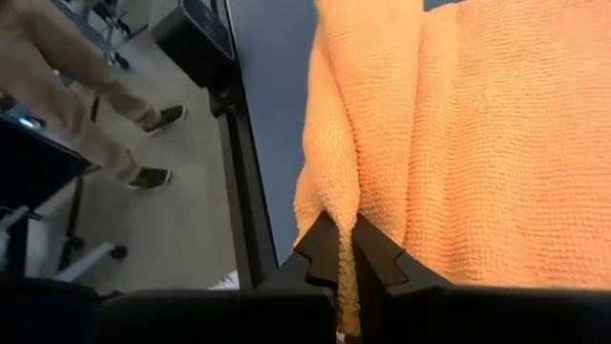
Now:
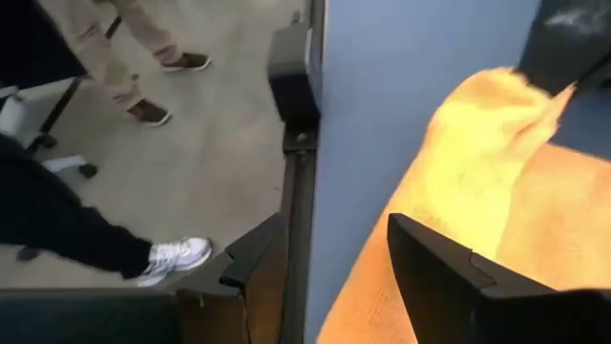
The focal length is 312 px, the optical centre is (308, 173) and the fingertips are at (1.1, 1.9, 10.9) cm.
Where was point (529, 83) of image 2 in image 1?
out of view
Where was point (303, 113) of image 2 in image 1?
[214, 68]
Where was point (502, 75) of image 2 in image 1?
out of view
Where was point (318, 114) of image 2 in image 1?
[233, 64]
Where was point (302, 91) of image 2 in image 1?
[193, 38]
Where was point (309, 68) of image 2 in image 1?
[190, 15]
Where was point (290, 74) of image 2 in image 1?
[174, 28]
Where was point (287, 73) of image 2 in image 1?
[171, 29]
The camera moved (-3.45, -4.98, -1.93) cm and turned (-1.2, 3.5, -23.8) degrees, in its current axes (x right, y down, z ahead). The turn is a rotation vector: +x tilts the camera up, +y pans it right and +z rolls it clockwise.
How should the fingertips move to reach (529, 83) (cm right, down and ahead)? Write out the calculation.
In image 1: out of view, so can't triangulate
Estimated depth ≈ 17.2 cm
Right of the camera = (x - centre x) × depth / focal length = (529 - 308) × 17.2 / 312 = 12.2 cm
Down from the camera = (y - centre y) × depth / focal length = (83 - 173) × 17.2 / 312 = -5.0 cm
Offset = (right, down, depth) - fingertips = (12.2, -5.0, 17.2) - (1.1, 1.9, 10.9) = (11.1, -6.9, 6.3) cm
Between the fingers? no
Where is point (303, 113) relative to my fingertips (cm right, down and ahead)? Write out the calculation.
In image 1: (214, 68)
Lens distortion: small
Corrected for the turn = (214, 68) rotated by (1.2, -3.5, 23.8) degrees = (246, 25)
Shift in y = 25 - 113 = -88 px
Pixels from centre = 25 - 173 = -148 px
Depth = (focal length × move down - pixels from centre × move ahead) / shift = (312 × (-4.98) - (-148) × (-1.93)) / (-88) = (-1553.76 - 285.64) / (-88) = -1839.4 / (-88) = 20.9 cm
Right of the camera = (x - centre x) × depth / focal length = (303 - 308) × 20.9 / 312 = -0.3 cm
Down from the camera = (y - centre y) × depth / focal length = (113 - 173) × 20.9 / 312 = -4.0 cm
Offset = (right, down, depth) - fingertips = (-0.3, -4.0, 20.9) - (1.1, 1.9, 10.9) = (-1.4, -5.9, 10.0) cm
Between the fingers? no
